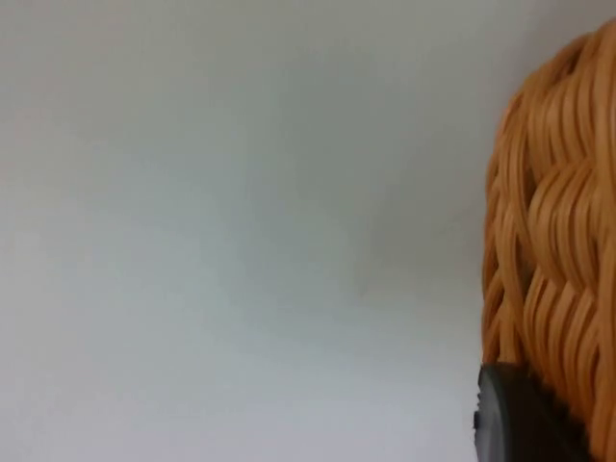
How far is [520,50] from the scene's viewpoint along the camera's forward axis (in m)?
0.258

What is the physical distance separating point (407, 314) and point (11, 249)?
0.174m

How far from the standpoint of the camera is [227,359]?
0.262m

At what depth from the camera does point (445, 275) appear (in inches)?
10.78

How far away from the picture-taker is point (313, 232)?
262 millimetres

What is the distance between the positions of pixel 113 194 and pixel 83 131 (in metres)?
0.028

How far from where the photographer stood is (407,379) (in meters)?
0.279

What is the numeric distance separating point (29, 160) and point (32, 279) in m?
0.050

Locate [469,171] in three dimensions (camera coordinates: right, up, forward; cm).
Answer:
(7.1, 3.2, 26.7)

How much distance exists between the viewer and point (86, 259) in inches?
9.87

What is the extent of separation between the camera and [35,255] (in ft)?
0.813

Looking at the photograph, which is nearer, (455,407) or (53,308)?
(53,308)

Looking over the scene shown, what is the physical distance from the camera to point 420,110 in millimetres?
261

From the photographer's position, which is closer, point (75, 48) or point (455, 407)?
point (75, 48)

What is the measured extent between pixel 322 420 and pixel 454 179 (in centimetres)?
12.5

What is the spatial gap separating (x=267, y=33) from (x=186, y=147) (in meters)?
0.058

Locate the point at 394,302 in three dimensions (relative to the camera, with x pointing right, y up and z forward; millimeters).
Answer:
(38, -28, 273)

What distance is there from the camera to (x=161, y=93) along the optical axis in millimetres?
245

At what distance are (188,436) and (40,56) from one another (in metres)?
0.170

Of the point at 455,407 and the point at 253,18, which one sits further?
the point at 455,407

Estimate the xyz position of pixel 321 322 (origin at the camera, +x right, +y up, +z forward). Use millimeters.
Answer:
(5, -37, 269)
